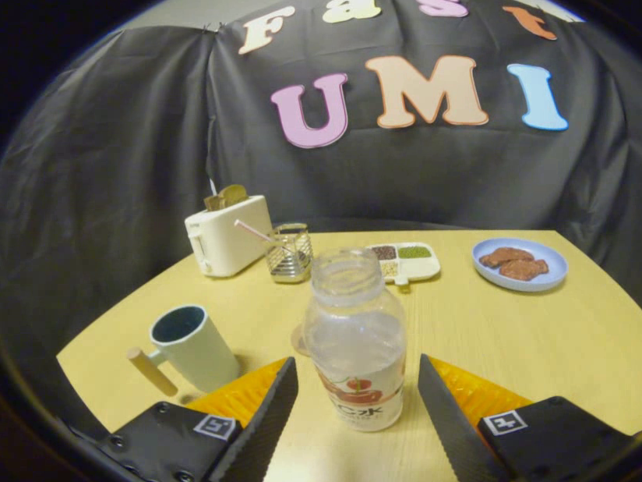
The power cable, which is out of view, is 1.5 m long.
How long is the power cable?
1.5 m long
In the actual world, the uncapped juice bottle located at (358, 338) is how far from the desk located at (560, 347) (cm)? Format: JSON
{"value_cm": 30.5}
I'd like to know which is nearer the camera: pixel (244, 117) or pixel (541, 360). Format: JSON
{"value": "pixel (541, 360)"}
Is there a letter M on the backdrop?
Yes, there is a letter M on the backdrop.
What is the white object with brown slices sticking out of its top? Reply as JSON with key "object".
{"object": "toaster"}
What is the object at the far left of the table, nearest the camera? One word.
Mug
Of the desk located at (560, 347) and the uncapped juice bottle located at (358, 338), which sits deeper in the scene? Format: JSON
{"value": "desk"}
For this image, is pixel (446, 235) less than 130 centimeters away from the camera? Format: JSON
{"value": true}
